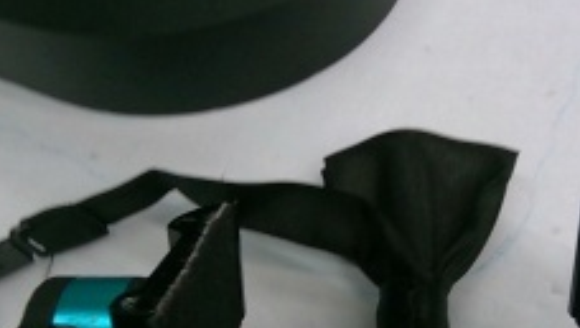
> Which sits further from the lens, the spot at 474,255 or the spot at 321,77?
the spot at 321,77
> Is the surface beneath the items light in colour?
Yes, it is light.
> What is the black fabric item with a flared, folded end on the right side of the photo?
A bow tie
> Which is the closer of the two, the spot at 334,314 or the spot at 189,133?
The closer one is the spot at 334,314.
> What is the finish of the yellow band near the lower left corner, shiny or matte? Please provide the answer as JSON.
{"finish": "shiny", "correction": "The band is teal blue, not yellow."}
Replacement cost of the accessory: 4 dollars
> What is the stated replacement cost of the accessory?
The stated replacement cost is 4 dollars.
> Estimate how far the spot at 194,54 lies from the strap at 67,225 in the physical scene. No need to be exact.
About 0.05 meters, straight-line.
